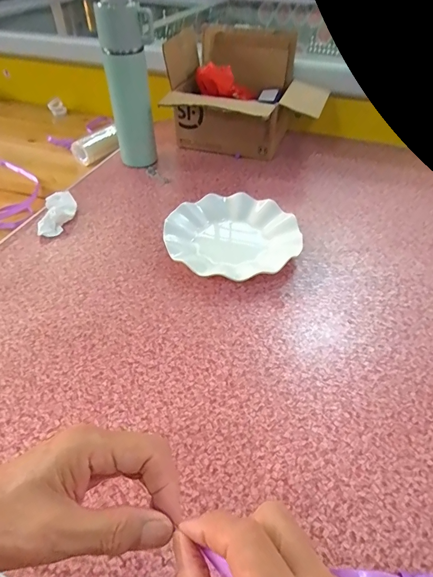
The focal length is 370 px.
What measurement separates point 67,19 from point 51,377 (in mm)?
1664

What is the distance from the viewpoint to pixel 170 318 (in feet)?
1.39

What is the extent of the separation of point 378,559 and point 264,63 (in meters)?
0.76

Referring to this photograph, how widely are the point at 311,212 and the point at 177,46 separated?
1.209ft

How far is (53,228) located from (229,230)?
25.3cm

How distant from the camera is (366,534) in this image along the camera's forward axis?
27.6 centimetres

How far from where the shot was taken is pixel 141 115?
24.31 inches

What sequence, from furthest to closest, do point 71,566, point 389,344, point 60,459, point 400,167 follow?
point 400,167, point 389,344, point 71,566, point 60,459

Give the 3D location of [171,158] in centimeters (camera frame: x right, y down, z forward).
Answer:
(-8.5, -24.7, 69.6)

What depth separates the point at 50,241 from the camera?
518mm

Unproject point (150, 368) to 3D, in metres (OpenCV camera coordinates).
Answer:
(-0.068, 0.082, 0.377)

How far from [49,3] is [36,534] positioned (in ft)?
5.58

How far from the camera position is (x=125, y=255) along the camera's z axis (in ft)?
1.64

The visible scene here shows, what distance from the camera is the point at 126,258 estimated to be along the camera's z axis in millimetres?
495

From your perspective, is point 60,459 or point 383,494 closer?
point 60,459

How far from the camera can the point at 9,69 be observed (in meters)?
0.89

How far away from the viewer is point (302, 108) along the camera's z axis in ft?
2.04

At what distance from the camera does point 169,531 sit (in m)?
0.20

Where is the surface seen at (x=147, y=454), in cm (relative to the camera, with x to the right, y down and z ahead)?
(-4.1, 9.9, 21.7)

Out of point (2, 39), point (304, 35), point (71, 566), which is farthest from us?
point (304, 35)

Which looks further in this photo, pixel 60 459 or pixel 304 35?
pixel 304 35

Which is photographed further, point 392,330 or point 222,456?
point 392,330

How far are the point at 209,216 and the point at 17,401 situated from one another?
342 millimetres
